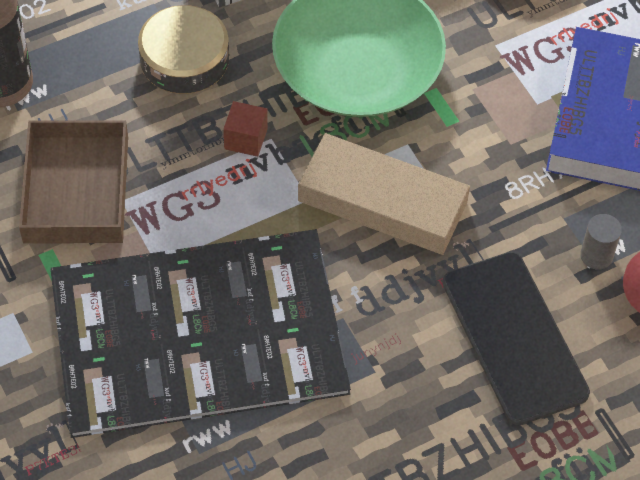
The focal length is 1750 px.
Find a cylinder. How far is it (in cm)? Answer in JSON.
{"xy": [600, 241], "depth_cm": 152.1}
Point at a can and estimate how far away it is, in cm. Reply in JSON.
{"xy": [183, 49], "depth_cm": 163.7}
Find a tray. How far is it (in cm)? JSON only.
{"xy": [74, 182], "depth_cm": 159.5}
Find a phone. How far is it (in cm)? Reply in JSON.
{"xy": [515, 338], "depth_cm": 151.2}
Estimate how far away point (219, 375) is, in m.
1.487
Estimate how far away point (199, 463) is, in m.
1.455
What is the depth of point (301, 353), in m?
1.499
